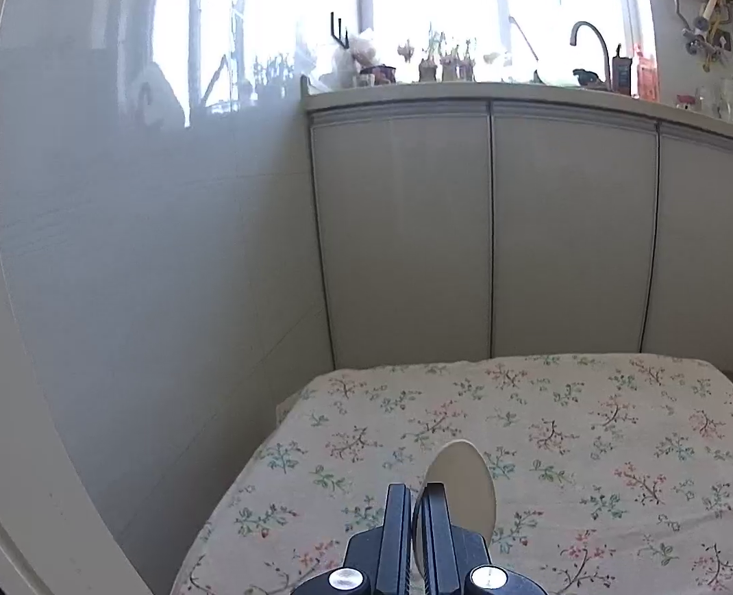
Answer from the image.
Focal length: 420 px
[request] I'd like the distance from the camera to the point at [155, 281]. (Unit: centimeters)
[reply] Close to 44.2 centimeters.
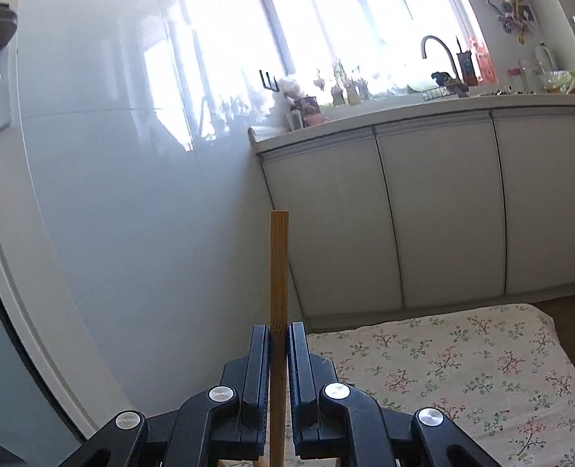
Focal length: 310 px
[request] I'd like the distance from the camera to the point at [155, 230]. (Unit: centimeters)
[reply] Close to 56.8 centimeters.
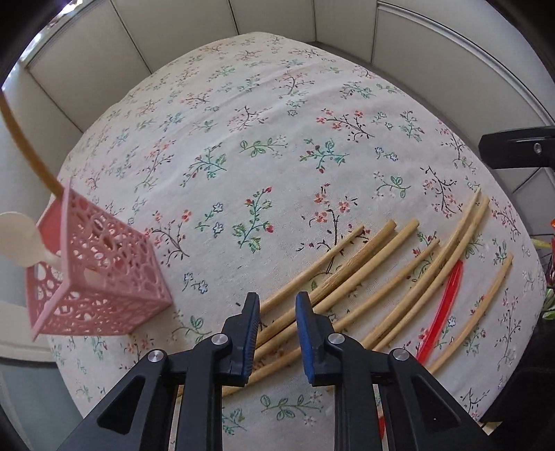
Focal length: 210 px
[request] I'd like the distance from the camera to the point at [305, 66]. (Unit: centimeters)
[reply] Close to 23.8 centimeters.
